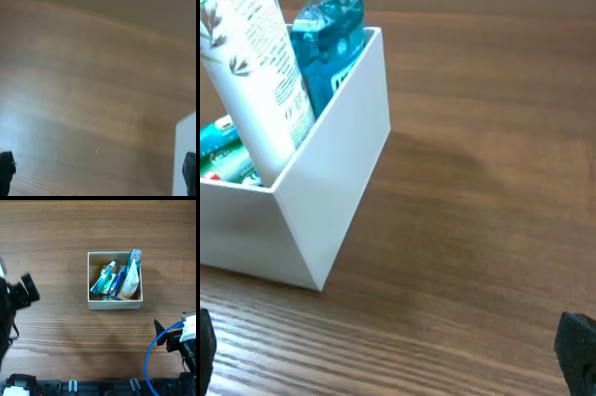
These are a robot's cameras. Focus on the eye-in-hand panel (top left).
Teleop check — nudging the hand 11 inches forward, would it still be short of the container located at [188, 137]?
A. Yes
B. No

B. No

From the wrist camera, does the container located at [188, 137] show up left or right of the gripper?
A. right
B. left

A. right

